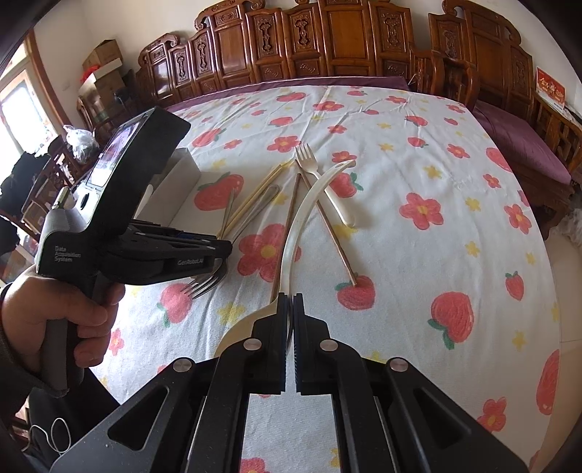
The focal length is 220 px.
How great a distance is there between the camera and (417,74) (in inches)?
25.04

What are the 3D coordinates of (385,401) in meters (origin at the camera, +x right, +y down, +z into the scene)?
(0.034, 0.055, 0.060)

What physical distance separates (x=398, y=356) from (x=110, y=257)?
207 millimetres

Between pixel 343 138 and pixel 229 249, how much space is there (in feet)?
0.84

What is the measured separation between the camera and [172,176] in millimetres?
279

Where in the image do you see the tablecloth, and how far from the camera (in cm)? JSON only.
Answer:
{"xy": [418, 291], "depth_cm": 17.6}

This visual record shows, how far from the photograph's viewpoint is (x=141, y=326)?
0.672ft

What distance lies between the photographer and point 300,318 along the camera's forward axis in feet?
0.33

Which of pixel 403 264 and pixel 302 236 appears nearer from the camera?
pixel 403 264

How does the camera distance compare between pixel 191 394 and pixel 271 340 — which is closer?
pixel 191 394

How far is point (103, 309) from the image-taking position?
10.8cm

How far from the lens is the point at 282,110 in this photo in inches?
17.45

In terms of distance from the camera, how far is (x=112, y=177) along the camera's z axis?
8.2cm

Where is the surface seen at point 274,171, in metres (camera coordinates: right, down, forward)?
(-0.022, -0.104, 0.305)

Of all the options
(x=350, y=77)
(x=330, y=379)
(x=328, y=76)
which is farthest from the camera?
(x=328, y=76)

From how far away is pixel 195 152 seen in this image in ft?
1.34

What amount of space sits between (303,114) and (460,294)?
42.7 cm

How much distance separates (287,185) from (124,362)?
0.999ft

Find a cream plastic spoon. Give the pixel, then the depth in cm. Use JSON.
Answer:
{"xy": [309, 204], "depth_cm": 18.5}
